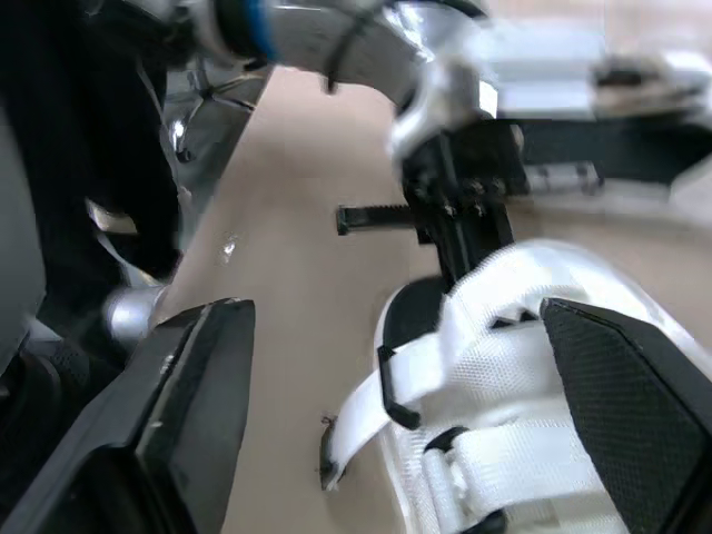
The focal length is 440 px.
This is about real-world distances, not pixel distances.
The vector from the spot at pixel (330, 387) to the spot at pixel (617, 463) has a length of 13.7 centimeters.
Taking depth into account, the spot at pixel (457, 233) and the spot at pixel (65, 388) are 25.1 centimeters apart.
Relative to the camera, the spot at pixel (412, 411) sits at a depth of 13.8 centimeters.
